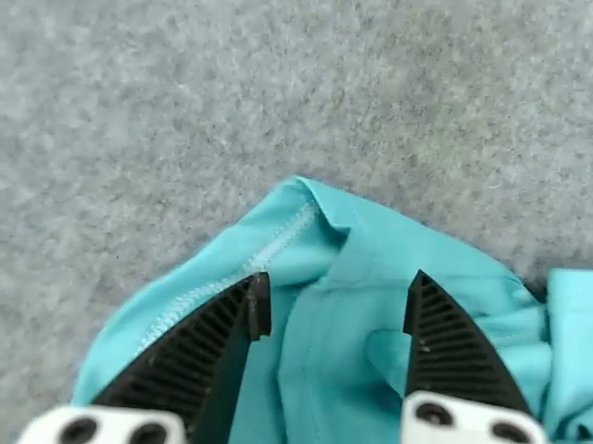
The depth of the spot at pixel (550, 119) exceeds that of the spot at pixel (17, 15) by six centimetres.
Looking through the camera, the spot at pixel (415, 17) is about fifteen centimetres away.
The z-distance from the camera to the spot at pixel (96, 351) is twelve centimetres.
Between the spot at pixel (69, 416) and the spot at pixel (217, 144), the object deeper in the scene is the spot at pixel (217, 144).
